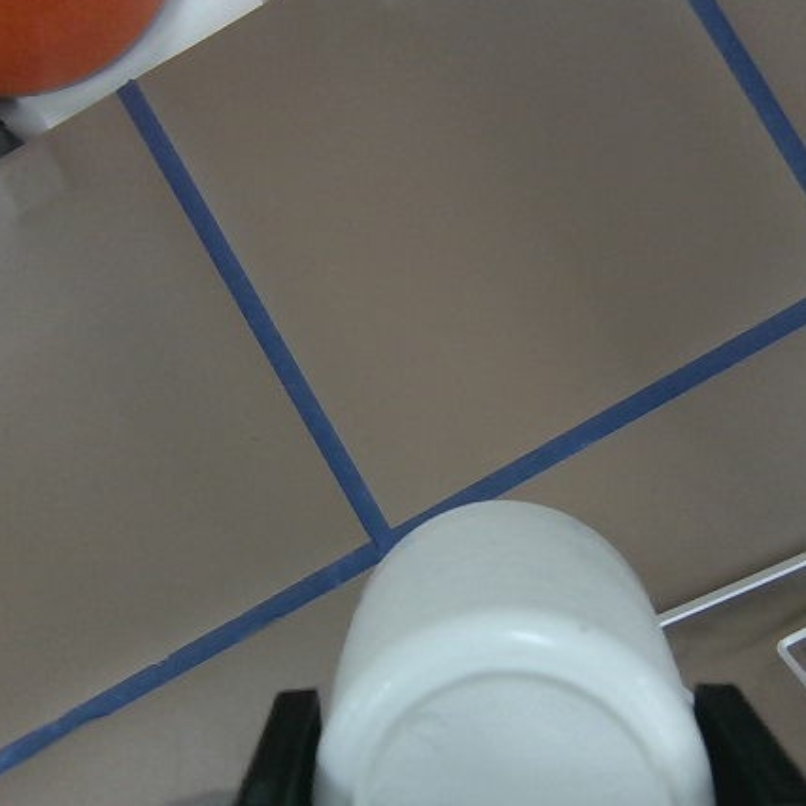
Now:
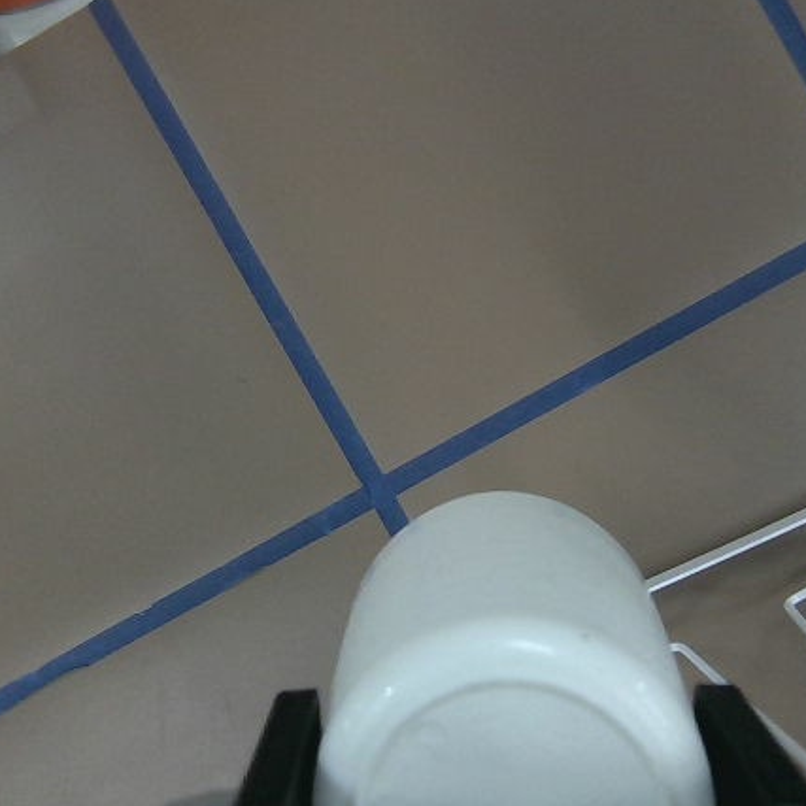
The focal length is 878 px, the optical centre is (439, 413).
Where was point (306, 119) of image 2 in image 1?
[319, 195]
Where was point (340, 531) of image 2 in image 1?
[351, 583]
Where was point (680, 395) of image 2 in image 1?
[674, 451]
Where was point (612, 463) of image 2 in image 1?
[610, 517]
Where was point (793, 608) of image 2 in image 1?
[786, 651]
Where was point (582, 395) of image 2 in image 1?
[580, 452]
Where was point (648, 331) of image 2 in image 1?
[642, 391]
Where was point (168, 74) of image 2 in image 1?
[191, 154]
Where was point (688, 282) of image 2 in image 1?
[679, 345]
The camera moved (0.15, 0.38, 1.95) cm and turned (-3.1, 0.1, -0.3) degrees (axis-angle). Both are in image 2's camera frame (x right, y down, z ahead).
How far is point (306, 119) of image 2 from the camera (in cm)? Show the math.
Match in image 1: (319, 195)
Lens distortion: small
Corrected for the turn = (319, 195) rotated by (3.1, -0.1, 0.3) degrees = (317, 143)
Parallax in y = 143 - 119 = 24 px
Pixels from centre = 143 - 413 = -270 px
Depth = (focal length * move down - pixels from centre * move ahead) / parallax = (878 * 0.38 - (-270) * 1.95) / 24 = (333.64 - (-526.5)) / 24 = 860.14 / 24 = 35.8 cm
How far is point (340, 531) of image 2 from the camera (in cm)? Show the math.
Match in image 1: (351, 583)
Lens distortion: small
Corrected for the turn = (351, 583) rotated by (3.1, -0.1, 0.3) degrees = (349, 534)
Parallax in x = 349 - 340 = 9 px, too small to triangulate
Estimated depth ~ 36.3 cm
